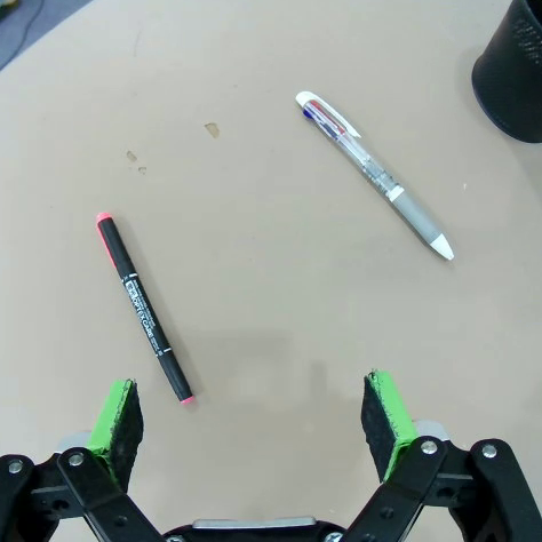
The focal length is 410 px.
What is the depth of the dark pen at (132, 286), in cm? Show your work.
Real span ≈ 13.1 cm
Endpoints: (100, 215), (186, 402)
Apparent span = √((186 − 100)² + (402 − 215)²) = 206 px
Depth = focal length × real span ÷ apparent span = 410 × 13.1 ÷ 206 = 26.1 cm
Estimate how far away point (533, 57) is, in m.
0.162
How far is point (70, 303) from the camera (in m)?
0.266
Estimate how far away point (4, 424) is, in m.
0.265
